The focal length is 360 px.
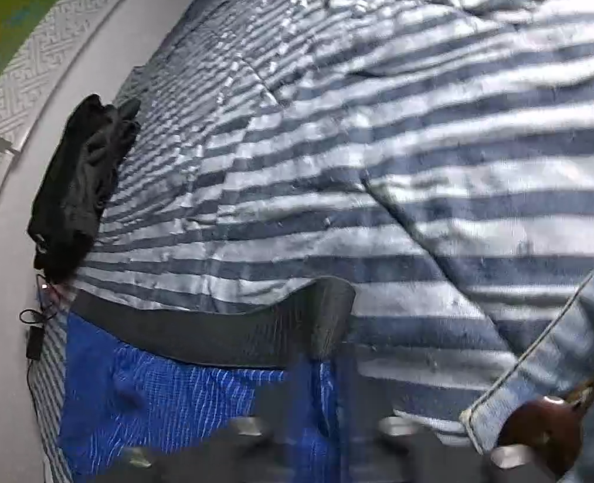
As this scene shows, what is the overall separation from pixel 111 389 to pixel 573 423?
0.957 feet

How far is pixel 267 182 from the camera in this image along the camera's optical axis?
0.648ft

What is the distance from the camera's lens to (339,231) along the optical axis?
147 millimetres

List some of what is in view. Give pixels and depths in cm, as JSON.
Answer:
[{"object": "black cloth", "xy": [81, 184], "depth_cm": 45.2}, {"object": "grey waistband", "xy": [227, 331], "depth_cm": 17.6}, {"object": "brown button", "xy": [544, 428], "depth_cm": 6.0}, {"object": "striped quilt", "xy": [438, 90], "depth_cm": 13.5}]

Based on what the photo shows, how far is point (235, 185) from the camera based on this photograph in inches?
8.70

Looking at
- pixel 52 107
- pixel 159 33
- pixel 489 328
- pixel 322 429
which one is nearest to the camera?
pixel 489 328

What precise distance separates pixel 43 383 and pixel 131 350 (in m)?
0.52

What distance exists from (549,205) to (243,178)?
17.0 centimetres

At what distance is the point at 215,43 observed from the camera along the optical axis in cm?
42.7

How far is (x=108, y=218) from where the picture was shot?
450mm

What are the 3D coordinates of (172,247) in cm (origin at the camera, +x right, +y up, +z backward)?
(-9.4, -0.4, -26.1)

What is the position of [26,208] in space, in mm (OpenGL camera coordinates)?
(-669, 92, -704)

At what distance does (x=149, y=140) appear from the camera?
1.470 feet

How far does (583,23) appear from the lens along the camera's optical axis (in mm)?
92

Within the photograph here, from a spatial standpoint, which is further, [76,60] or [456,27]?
[76,60]

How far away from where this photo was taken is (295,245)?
163mm

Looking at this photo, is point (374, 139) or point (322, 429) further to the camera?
point (374, 139)

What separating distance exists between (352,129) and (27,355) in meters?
0.85
